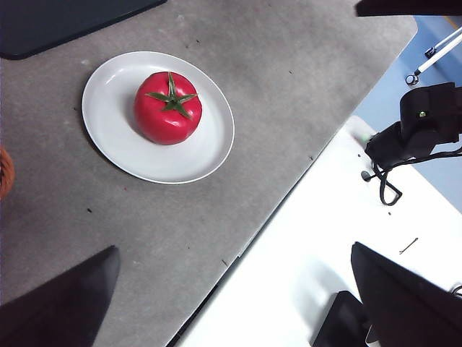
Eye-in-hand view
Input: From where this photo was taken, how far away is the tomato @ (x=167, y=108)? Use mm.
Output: 355 mm.
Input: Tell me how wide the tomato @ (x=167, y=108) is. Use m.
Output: 0.075 m.
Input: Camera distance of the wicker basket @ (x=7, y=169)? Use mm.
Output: 270 mm.
